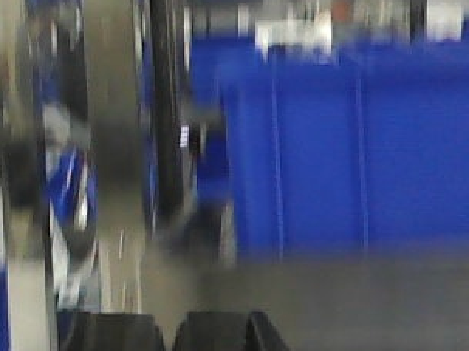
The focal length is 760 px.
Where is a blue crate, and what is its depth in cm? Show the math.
Position in the image: (386, 147)
Endpoints: (435, 46), (450, 239)
Apparent span = √((450 - 435)² + (239 - 46)²) = 194 px
Physical span ≈ 15.2 cm
Distance = focal length · physical span / apparent span = 760 · 15.2 / 194 = 59.5 cm
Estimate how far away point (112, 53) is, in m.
0.712
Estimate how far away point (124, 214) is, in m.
0.737
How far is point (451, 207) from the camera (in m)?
0.605
